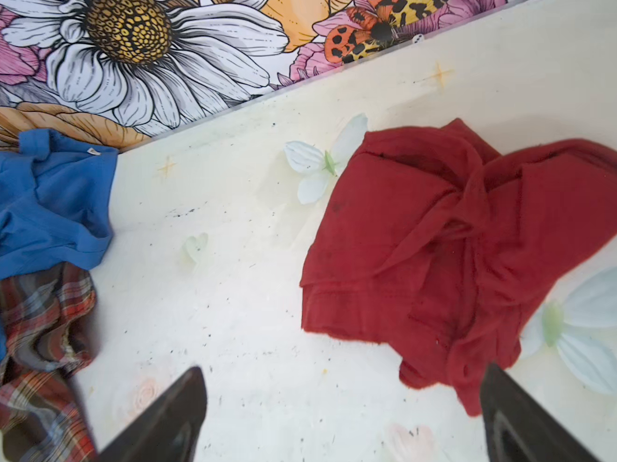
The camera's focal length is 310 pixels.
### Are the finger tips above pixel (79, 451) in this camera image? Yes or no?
Yes.

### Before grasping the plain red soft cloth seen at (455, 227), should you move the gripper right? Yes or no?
Yes

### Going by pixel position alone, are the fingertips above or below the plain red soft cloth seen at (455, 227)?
The fingertips appear below the plain red soft cloth seen at (455, 227) in the image.

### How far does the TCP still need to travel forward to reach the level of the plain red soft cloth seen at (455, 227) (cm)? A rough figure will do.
The approach depth from the fingertips to the plain red soft cloth seen at (455, 227) is about 11 cm.

